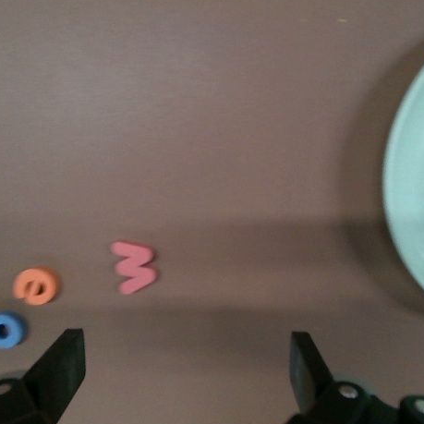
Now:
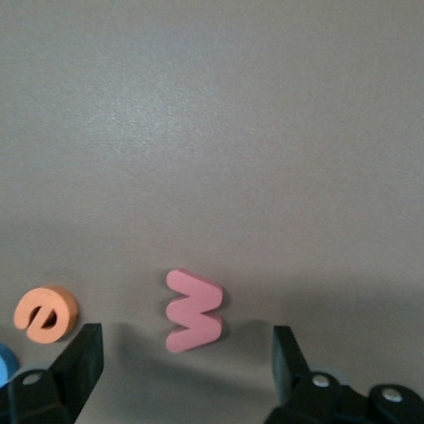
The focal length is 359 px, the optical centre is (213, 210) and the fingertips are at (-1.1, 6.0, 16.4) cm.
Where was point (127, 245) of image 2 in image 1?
[81, 230]
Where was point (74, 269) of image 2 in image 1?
[49, 252]
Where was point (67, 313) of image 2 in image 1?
[51, 283]
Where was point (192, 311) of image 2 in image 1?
[133, 266]
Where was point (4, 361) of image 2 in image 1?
[15, 322]
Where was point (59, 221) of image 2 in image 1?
[32, 220]
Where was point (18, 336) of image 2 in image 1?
[21, 303]
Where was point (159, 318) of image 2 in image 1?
[112, 274]
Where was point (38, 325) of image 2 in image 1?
[33, 294]
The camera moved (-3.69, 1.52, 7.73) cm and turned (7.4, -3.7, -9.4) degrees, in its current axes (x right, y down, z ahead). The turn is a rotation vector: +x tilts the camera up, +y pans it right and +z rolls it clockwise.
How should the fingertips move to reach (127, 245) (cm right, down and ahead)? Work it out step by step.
In image 1: (81, 230)
Lens distortion: small
Without the rotation = (81, 230) rotated by (-7.4, 3.7, 9.4) degrees = (100, 256)
Shift in x = 100 - 127 = -27 px
Pixels from centre = 100 - 213 = -113 px
Depth = (focal length * move right - pixels from centre * move ahead) / shift = (359 * (-3.69) - (-113) * 7.73) / (-27) = (-1324.71 - (-873.49)) / (-27) = -451.22 / (-27) = 16.7 cm
Right of the camera = (x - centre x) * depth / focal length = (127 - 213) * 16.7 / 359 = -4.0 cm
Down from the camera = (y - centre y) * depth / focal length = (245 - 210) * 16.7 / 359 = 1.6 cm
From the fingertips = (right, down, depth) - fingertips = (-4.0, 1.6, 16.7) - (-1.1, 6.0, 16.4) = (-2.9, -4.4, 0.3) cm
Between the fingers? no
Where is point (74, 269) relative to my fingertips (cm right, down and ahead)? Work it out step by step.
In image 1: (49, 252)
Lens distortion: small
Without the rotation = (49, 252) rotated by (-7.4, 3.7, 9.4) degrees = (65, 272)
Shift in x = 65 - 74 = -9 px, too small to triangulate
Depth by eye: about 16.9 cm
Right of the camera = (x - centre x) * depth / focal length = (74 - 213) * 16.9 / 359 = -6.5 cm
Down from the camera = (y - centre y) * depth / focal length = (269 - 210) * 16.9 / 359 = 2.8 cm
From the fingertips = (right, down, depth) - fingertips = (-6.5, 2.8, 16.9) - (-1.1, 6.0, 16.4) = (-5.4, -3.2, 0.5) cm
Between the fingers? no
